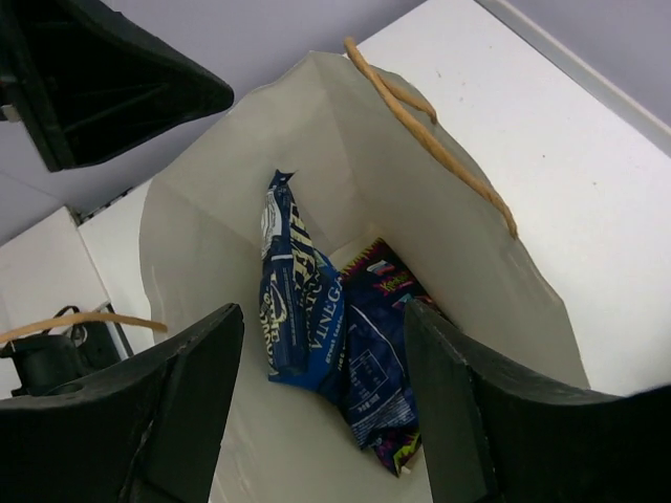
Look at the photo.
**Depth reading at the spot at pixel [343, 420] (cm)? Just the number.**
39.1

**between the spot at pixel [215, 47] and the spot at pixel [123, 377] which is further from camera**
spot at pixel [215, 47]

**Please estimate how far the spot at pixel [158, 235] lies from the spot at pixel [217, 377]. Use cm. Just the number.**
16.9

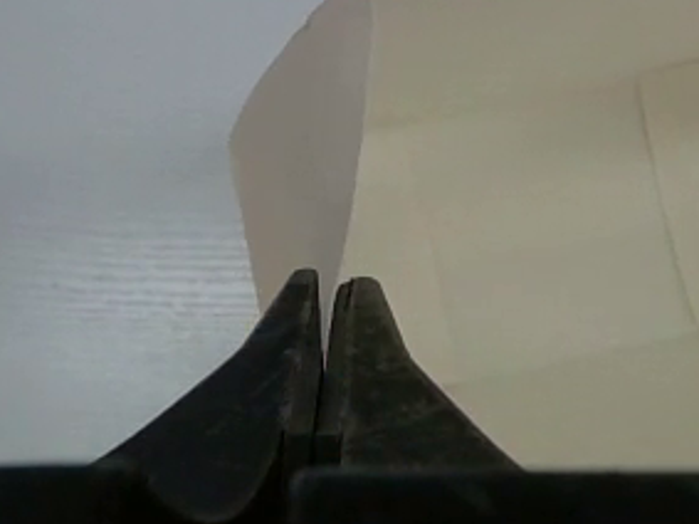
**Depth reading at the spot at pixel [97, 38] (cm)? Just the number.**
41.4

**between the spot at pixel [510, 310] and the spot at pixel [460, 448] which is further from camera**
spot at pixel [510, 310]

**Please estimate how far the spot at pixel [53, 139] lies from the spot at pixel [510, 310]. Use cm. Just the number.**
24.2

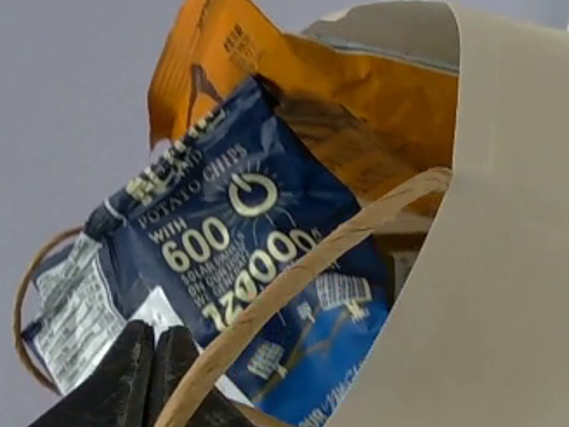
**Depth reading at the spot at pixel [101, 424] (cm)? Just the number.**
8.5

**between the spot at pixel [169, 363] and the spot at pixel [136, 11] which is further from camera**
spot at pixel [136, 11]

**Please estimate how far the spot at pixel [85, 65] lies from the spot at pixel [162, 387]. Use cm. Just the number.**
45.0

